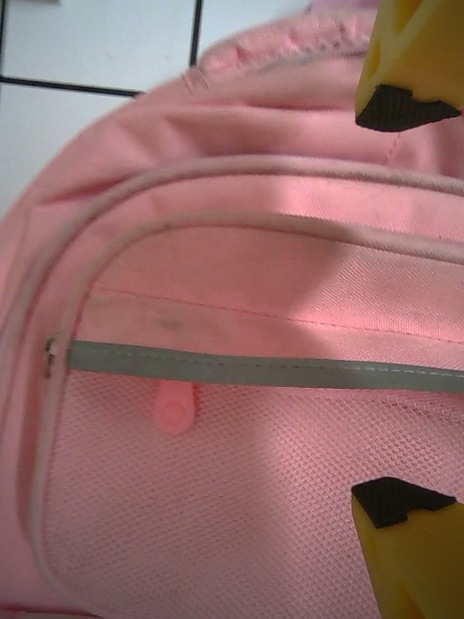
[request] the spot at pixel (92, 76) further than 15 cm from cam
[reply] yep
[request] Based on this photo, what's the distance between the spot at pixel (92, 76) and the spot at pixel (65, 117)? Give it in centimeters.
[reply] 2.6 cm
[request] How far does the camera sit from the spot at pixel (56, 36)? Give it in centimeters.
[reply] 19.7 cm
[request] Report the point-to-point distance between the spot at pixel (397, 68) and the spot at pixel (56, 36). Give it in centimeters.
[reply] 20.0 cm
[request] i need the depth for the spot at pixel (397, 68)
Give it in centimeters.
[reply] 7.2 cm
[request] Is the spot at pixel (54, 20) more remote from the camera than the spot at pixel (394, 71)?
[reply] yep
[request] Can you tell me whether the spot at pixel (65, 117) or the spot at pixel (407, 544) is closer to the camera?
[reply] the spot at pixel (407, 544)
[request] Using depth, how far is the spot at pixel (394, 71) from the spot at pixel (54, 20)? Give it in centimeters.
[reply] 20.4 cm
